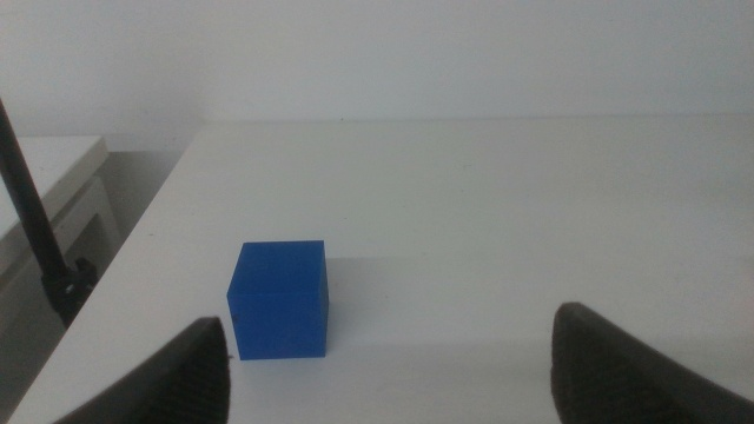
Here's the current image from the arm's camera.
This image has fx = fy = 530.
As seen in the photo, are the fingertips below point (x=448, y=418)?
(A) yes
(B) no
B
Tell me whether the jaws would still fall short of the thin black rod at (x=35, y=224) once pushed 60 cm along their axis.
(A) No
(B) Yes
A
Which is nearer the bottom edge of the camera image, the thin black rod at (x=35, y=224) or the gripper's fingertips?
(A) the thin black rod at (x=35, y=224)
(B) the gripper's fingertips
B
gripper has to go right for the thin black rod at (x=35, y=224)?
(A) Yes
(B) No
B
